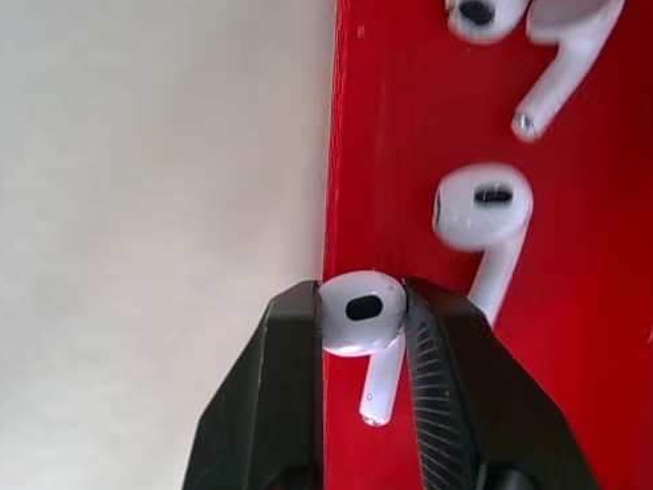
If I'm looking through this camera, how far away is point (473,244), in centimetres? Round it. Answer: 11
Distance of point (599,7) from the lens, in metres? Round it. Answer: 0.10
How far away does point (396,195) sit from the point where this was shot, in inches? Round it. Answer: 4
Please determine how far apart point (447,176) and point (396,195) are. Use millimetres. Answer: 11
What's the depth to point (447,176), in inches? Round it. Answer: 4
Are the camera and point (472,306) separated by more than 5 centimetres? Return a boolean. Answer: true
